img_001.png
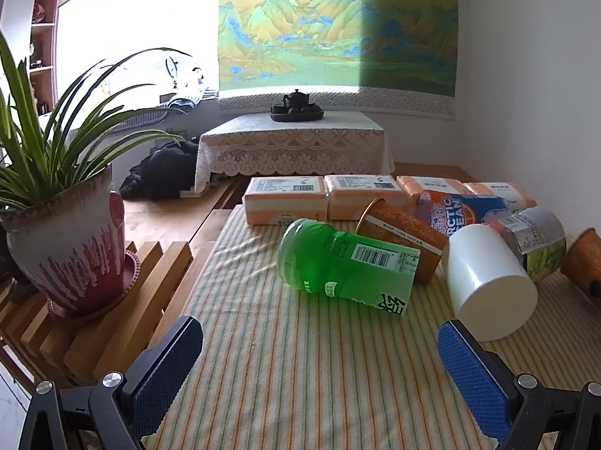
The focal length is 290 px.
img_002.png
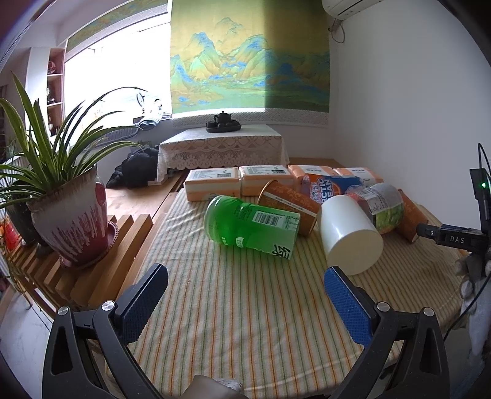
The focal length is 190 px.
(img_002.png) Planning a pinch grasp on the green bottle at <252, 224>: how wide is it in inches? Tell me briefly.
Somewhere near 2.2 inches.
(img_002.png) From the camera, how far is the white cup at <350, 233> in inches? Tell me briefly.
Roughly 6.9 inches.
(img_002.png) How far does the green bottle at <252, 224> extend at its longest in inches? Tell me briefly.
It measures roughly 4.6 inches.
